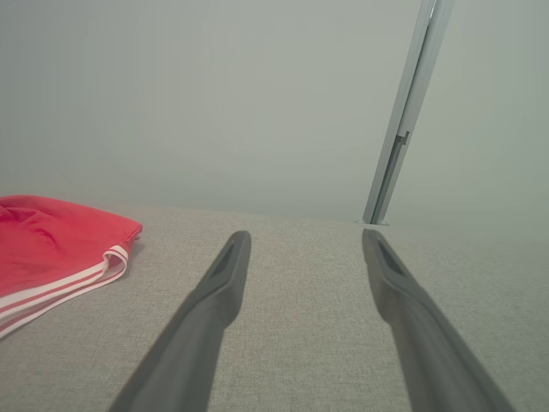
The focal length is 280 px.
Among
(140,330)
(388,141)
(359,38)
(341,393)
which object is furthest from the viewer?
(388,141)

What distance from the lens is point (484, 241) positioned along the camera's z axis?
46.8cm

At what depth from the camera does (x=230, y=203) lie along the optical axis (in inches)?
29.84

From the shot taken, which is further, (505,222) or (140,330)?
(505,222)

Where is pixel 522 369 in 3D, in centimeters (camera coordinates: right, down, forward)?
(22.6, 15.0, 21.7)

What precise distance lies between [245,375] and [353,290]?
144 millimetres

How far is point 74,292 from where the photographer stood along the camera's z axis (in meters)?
0.269

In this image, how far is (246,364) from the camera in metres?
0.215

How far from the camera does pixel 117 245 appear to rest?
0.968 ft

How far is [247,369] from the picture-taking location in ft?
0.695

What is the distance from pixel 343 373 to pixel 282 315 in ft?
0.247

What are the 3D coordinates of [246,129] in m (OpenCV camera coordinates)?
(-0.064, -0.179, 0.682)

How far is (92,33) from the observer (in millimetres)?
594

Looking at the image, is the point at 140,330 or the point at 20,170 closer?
the point at 140,330

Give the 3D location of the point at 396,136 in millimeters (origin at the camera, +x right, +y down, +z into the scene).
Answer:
(316, -182, 707)

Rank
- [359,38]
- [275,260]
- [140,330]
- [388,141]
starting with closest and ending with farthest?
[140,330]
[275,260]
[359,38]
[388,141]

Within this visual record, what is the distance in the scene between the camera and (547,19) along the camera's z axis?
1.888 ft

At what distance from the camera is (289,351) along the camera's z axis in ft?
0.742

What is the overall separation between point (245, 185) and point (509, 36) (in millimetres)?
732

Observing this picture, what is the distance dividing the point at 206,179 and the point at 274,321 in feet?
1.746

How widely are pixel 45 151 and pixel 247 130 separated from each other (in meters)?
0.455

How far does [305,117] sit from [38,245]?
0.547 meters

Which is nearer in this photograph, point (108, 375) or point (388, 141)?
point (108, 375)
